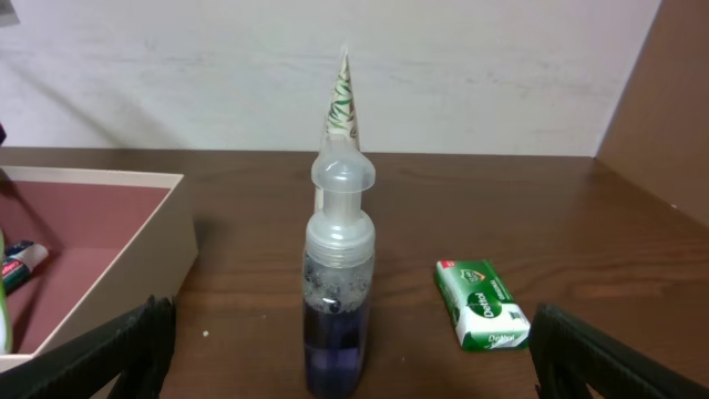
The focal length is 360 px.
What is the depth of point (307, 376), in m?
0.25
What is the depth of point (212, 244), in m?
0.39
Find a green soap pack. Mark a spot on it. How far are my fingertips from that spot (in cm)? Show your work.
Where the fingertips would meet: at (350, 330), depth ≈ 9.5 cm
Green soap pack: at (491, 323), depth ≈ 28.2 cm
Ahead = object depth - fingertip depth = 28.2 - 9.5 = 18.7 cm
Right of the fingertips ≈ 11.0 cm
Down from the fingertips ≈ 6.4 cm
Distance = sqrt(ahead^2 + right^2 + down^2) = sqrt(18.7^2 + 11.0^2 + 6.4^2) = 22.6 cm
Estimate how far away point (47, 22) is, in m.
0.47
